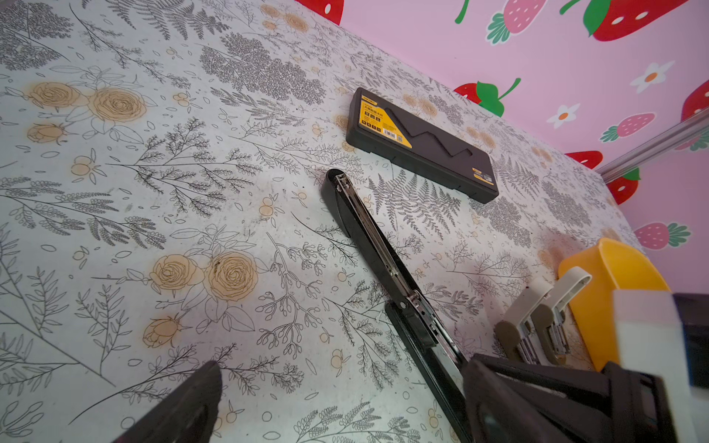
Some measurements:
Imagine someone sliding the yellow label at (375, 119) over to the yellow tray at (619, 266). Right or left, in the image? right
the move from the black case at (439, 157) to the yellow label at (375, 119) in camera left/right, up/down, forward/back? left by 96 millimeters / up by 42 millimeters / back by 25 millimeters
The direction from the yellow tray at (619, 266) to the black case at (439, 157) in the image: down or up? up
